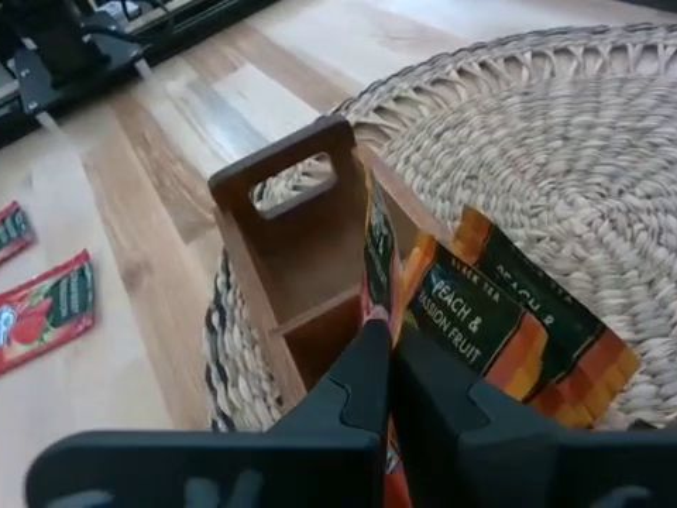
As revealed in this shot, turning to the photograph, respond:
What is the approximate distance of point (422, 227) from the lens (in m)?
0.17

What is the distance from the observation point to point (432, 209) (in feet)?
0.80

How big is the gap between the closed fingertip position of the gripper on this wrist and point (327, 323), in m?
0.05

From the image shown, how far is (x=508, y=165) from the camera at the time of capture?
24.9 cm

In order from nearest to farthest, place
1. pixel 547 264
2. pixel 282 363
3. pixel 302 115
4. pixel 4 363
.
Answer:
1. pixel 282 363
2. pixel 547 264
3. pixel 4 363
4. pixel 302 115

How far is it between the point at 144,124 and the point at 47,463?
418 millimetres

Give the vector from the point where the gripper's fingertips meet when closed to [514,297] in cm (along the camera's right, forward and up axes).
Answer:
(3.7, 1.7, 0.7)

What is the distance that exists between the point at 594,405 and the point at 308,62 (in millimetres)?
365

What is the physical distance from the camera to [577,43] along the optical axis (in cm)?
30.4

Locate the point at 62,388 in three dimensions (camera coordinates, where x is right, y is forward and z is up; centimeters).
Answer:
(-14.4, 23.8, -7.0)

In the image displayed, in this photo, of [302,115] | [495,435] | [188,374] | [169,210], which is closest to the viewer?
[495,435]

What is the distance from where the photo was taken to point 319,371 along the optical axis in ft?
0.52

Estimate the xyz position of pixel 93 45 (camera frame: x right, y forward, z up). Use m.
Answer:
(-0.248, 0.462, 0.211)

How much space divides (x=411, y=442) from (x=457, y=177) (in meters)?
0.20

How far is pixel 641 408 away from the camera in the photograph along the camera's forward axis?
0.16 m

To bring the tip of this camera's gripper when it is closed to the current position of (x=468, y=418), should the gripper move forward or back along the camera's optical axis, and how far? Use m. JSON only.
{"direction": "back", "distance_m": 0.047}

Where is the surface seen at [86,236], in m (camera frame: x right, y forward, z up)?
(-0.176, 0.320, 0.012)

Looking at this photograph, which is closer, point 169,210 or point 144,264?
point 144,264

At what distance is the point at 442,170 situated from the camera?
26.1 cm

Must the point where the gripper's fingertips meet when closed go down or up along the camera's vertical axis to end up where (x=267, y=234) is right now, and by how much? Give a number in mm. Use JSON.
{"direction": "up", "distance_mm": 28}

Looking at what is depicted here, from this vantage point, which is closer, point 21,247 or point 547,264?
point 547,264

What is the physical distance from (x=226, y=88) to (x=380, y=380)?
391 mm

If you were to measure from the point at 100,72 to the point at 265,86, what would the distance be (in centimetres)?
18.8

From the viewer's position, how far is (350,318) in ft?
0.52

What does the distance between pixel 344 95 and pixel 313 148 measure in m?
0.17

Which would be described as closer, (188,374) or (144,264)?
(188,374)

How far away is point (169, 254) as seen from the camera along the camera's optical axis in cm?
28.4
